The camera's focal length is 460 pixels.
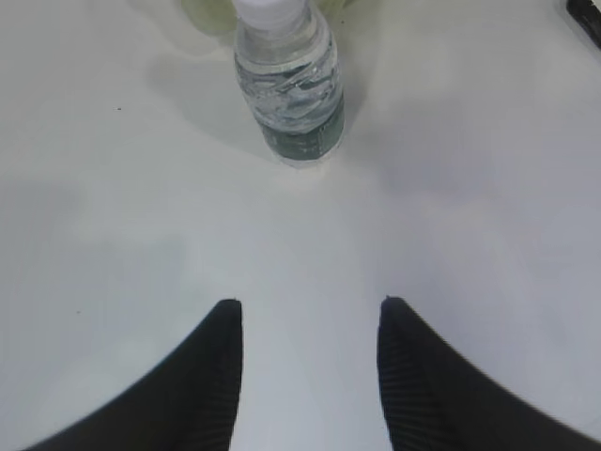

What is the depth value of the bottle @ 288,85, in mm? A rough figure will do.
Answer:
229 millimeters.
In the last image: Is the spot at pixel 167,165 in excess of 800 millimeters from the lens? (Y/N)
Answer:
N.
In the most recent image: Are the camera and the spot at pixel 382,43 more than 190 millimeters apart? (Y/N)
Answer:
Y.
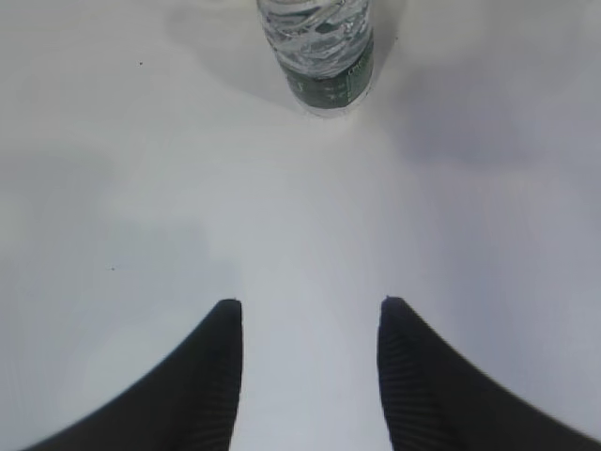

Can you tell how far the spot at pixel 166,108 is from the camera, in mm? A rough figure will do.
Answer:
362 millimeters.
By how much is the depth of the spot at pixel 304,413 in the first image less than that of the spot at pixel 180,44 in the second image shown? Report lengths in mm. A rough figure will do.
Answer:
52 millimeters.
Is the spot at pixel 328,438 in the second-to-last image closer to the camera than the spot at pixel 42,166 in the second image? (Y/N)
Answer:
Y.
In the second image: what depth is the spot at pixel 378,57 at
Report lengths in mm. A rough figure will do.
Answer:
339 millimeters.
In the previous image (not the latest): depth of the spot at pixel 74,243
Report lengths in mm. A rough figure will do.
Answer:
359 millimeters.
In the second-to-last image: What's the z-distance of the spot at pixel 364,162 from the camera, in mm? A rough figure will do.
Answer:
348 millimeters.
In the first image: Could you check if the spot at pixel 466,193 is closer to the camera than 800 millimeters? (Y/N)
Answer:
Y.
